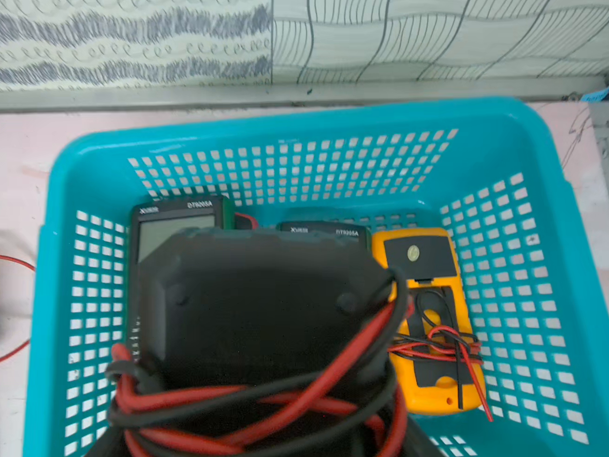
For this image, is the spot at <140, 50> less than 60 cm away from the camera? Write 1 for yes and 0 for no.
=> 1
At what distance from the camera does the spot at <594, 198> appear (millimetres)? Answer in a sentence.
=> From the viewpoint of this photo, the spot at <594, 198> is 359 mm away.
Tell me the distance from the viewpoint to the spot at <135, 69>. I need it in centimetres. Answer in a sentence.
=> The range from the camera to the spot at <135, 69> is 32.6 cm.
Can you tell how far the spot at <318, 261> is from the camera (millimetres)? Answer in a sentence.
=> Relative to the camera, the spot at <318, 261> sits at a depth of 77 mm.
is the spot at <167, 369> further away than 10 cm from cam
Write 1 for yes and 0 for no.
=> 0
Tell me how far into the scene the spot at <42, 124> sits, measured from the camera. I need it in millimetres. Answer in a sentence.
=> In this image, the depth of the spot at <42, 124> is roughly 315 mm.
